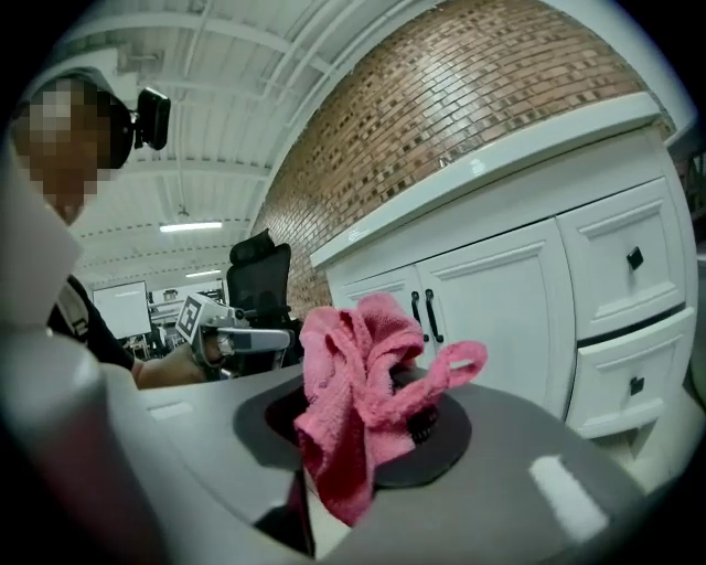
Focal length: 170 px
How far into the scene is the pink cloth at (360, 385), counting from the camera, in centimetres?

That's 7.7 centimetres.

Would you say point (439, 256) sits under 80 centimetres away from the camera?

Yes.

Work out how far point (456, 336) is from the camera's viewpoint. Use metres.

Point (456, 336) sits about 0.318 metres away.

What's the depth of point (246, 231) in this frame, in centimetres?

Somewhere near 344.1 centimetres.

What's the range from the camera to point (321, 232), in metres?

It's 1.374 metres away.

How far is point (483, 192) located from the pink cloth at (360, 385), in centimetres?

Best guess: 35.4 centimetres.

